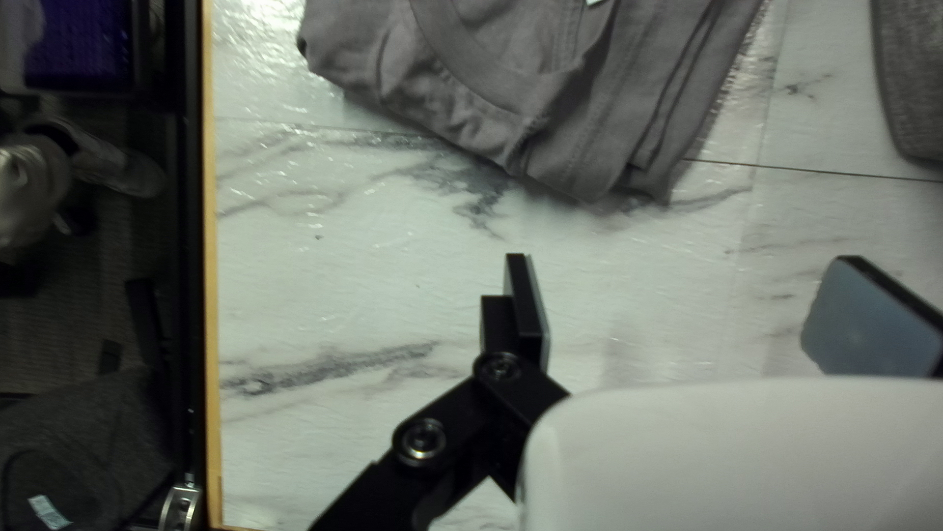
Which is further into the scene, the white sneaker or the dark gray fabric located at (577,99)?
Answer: The white sneaker sits farther back.
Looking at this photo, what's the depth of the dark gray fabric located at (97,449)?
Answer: It's 497 mm away.
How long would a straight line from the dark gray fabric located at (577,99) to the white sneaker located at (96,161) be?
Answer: About 1202 mm apart.
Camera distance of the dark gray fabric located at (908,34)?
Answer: Its depth is about 232 mm.
